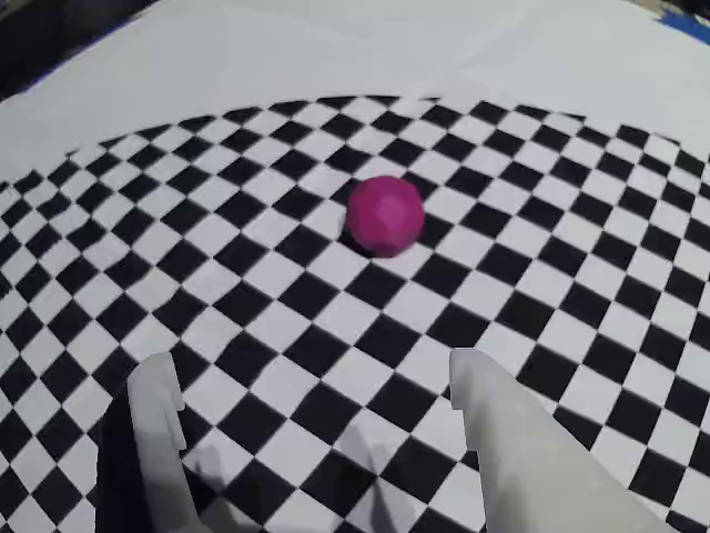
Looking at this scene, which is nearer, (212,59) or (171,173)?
(171,173)

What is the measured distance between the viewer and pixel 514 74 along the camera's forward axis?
37.6cm

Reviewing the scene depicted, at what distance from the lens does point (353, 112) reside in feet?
1.127

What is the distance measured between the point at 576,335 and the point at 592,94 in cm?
19.4

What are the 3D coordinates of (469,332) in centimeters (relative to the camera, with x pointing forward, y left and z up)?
(24.3, -2.8, -2.8)

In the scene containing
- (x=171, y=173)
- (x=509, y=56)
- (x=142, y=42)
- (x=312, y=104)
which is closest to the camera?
(x=171, y=173)

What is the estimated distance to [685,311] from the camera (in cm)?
24.9

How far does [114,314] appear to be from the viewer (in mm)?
245

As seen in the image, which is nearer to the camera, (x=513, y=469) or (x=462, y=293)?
(x=513, y=469)

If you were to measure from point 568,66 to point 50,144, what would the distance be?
1.177 ft

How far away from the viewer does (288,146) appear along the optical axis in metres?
0.322

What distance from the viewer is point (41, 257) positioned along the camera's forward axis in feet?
0.881

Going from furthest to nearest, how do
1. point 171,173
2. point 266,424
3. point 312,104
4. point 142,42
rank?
point 142,42 > point 312,104 > point 171,173 > point 266,424

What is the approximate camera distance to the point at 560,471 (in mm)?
76

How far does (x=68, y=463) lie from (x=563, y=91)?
34.9 cm

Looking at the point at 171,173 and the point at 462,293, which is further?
the point at 171,173

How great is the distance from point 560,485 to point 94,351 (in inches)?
8.73

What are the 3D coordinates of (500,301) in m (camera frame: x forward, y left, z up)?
(0.253, -0.043, -0.016)

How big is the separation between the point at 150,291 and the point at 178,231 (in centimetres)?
3.7

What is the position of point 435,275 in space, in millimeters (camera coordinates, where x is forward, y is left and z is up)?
(263, -16, -6)

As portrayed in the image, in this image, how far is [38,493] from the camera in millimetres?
185

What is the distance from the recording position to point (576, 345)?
9.32 inches

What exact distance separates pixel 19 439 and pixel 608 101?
38.4 centimetres
